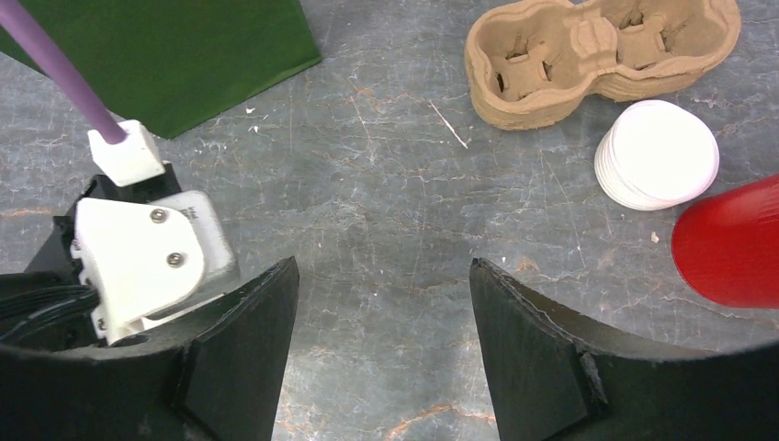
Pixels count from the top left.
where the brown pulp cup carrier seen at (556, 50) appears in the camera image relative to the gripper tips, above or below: above
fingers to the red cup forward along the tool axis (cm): 11.0
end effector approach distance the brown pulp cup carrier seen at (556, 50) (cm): 27.7
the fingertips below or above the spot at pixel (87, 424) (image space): above
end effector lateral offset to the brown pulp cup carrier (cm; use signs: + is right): +16.0
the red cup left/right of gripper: right
